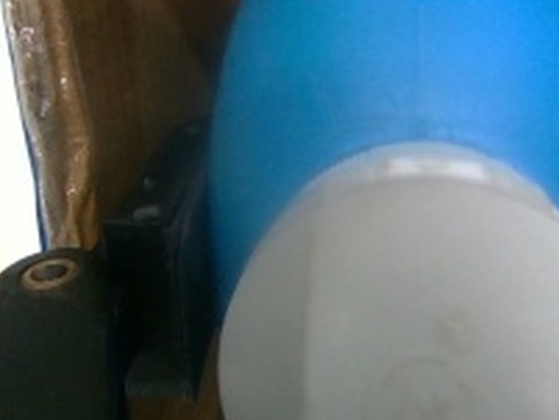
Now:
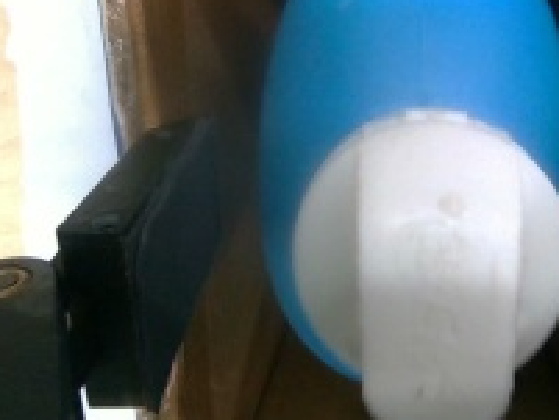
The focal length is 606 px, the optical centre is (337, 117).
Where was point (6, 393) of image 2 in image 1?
on the gripper
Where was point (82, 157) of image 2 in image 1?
hidden
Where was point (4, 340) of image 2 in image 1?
on the gripper
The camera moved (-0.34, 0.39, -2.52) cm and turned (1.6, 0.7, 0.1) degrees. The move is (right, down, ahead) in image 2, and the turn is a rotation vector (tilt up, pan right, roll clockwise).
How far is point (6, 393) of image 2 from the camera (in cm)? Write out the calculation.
Match in image 1: it moves with the camera, so can't triangulate
Depth by eye: about 5.0 cm
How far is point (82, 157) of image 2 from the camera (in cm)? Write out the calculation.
Match in image 1: hidden, so can't triangulate
Depth by eye: about 28.7 cm
